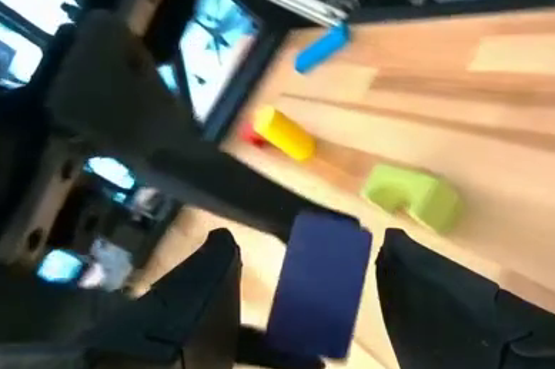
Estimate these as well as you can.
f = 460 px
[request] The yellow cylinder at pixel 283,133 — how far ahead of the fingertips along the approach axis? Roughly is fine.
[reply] 0.35 metres.
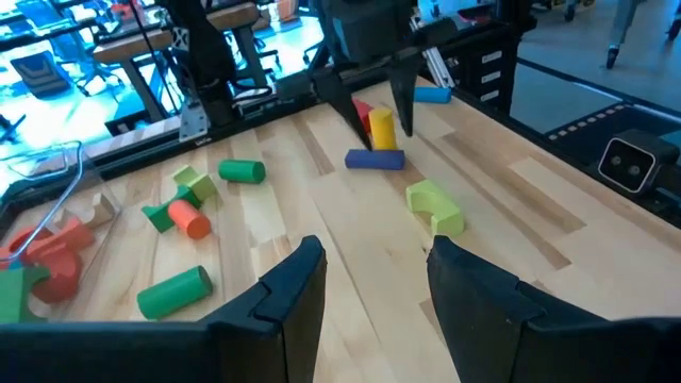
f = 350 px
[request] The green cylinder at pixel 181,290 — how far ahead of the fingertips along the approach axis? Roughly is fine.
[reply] 0.18 metres.
